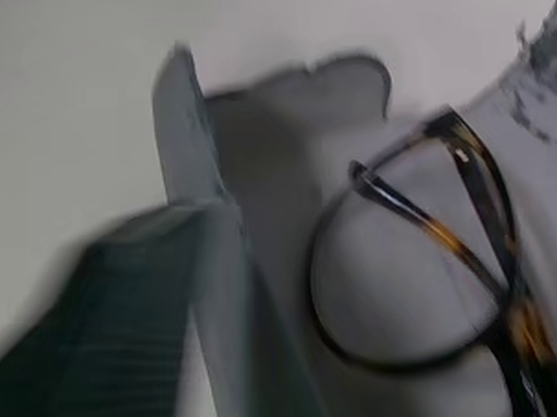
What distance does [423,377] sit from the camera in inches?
5.99

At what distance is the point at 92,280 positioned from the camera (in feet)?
0.243

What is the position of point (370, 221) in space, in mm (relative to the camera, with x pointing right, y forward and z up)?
(22, 173, -3)

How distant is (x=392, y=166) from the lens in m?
0.179

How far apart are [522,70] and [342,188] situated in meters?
0.068

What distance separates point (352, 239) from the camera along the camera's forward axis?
170 mm

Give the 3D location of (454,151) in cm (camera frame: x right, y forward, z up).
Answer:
(4.5, 18.0, 1.5)

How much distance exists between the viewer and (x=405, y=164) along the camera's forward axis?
180mm

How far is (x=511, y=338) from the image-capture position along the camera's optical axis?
0.155m

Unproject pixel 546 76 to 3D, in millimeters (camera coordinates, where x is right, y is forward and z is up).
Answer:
(73, 190, 36)

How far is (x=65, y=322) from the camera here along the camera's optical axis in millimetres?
70

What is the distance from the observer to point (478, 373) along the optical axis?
0.152 meters

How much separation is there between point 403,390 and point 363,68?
0.313 ft

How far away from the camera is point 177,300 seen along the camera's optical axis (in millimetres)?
85

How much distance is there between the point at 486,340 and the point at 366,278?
30mm
